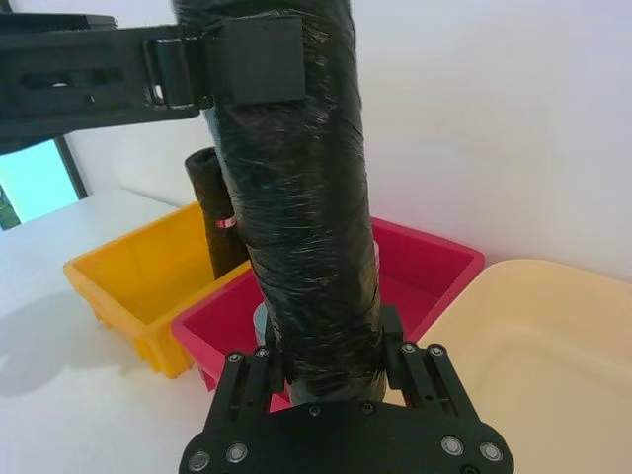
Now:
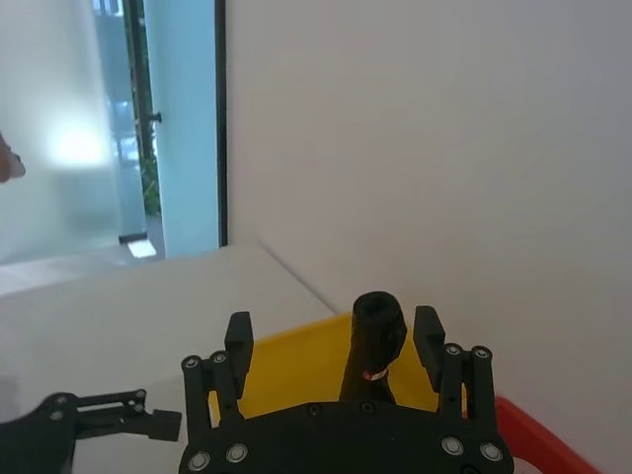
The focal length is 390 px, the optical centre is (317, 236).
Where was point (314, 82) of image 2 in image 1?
out of view
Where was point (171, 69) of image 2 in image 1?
out of view
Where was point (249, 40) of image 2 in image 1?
out of view
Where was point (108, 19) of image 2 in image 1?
out of view
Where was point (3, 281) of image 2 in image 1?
out of view
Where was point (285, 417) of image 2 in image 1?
on the gripper
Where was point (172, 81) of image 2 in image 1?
out of view
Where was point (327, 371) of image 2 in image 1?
[202, 254]
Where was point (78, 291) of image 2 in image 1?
out of view
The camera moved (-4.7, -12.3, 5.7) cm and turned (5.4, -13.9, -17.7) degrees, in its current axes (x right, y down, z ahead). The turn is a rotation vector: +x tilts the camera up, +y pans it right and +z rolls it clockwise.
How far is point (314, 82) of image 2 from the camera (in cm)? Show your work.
Same point in image 1: out of view, so can't triangulate
Depth by eye ≈ 54.7 cm
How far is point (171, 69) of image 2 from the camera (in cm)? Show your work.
Same point in image 1: out of view, so can't triangulate
Depth by eye ≈ 111.6 cm
